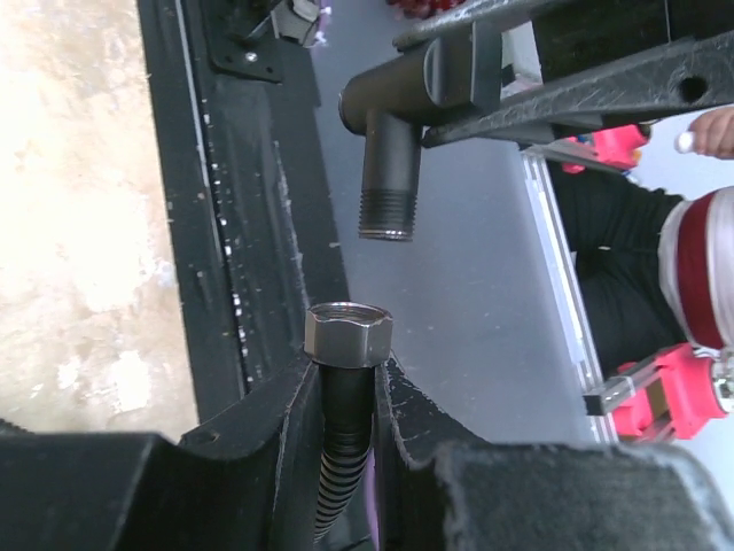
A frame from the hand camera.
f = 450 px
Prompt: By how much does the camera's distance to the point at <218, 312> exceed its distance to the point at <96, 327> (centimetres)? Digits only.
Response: 5.6

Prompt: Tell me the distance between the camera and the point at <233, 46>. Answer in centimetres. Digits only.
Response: 39.5

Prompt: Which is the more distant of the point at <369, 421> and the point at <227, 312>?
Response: point at <227, 312>

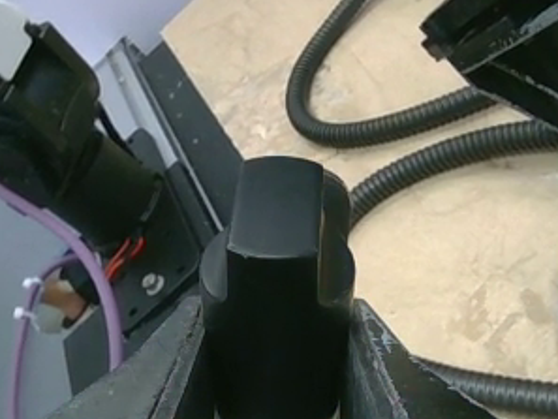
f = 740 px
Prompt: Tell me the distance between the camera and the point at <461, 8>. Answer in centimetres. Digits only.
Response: 25.8

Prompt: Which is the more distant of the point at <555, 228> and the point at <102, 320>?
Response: point at <102, 320>

